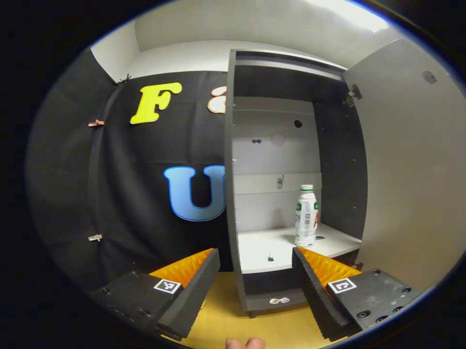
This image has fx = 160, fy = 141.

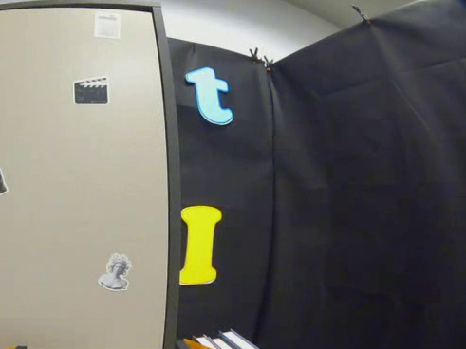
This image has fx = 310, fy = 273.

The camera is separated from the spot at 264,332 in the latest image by 128.1 cm.
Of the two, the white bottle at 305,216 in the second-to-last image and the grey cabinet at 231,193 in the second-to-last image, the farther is the white bottle.
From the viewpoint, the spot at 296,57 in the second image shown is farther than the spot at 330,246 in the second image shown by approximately 25.6 cm.
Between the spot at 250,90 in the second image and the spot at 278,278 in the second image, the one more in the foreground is the spot at 278,278 in the second image.
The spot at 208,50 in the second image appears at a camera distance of 146.0 cm.
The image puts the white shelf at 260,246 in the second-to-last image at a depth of 41.6 cm.
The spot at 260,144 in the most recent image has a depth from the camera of 147.6 cm.
